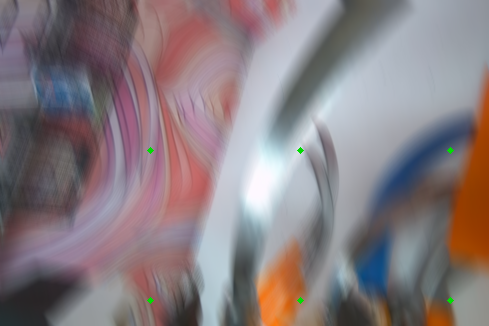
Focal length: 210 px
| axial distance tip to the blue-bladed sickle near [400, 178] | 12.0 cm |
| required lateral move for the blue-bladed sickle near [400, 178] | Right |
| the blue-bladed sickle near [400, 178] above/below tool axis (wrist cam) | Up 0.4 cm |
